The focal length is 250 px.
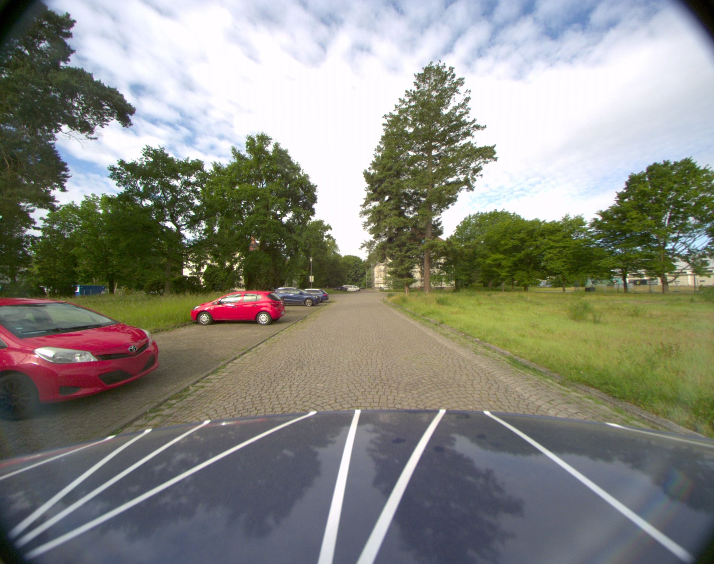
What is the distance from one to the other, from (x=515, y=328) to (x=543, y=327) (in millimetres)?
1522

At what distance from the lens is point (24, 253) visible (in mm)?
34875

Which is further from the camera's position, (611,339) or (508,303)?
(508,303)

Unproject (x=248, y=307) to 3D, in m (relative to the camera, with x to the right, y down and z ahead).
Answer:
(-4.64, 0.95, 10.64)

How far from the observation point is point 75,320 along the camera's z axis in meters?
4.34

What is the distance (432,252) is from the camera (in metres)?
30.9

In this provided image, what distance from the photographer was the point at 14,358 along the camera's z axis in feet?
10.3

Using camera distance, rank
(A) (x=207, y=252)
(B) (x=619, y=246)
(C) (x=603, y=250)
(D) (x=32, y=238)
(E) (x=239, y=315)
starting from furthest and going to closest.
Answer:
(D) (x=32, y=238) > (A) (x=207, y=252) > (C) (x=603, y=250) > (B) (x=619, y=246) > (E) (x=239, y=315)

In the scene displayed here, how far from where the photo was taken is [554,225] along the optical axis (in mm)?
32078

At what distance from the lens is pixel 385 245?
33.3m

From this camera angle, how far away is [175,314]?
11.0m

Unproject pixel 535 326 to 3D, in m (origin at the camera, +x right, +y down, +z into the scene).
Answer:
(6.44, 1.50, 9.10)

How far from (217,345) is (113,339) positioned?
3618 mm

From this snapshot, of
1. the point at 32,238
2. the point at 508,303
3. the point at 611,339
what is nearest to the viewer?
the point at 611,339

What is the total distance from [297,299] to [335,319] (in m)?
9.28

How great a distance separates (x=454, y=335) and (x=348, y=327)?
4069mm

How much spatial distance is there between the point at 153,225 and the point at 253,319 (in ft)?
69.9

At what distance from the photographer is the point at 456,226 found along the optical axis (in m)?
60.3

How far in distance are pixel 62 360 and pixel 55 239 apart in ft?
176

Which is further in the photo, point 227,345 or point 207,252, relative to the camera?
point 207,252

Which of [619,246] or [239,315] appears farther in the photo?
[619,246]

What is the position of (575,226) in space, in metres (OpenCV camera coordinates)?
(26.16, -7.04, 30.24)

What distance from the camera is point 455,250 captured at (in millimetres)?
28018
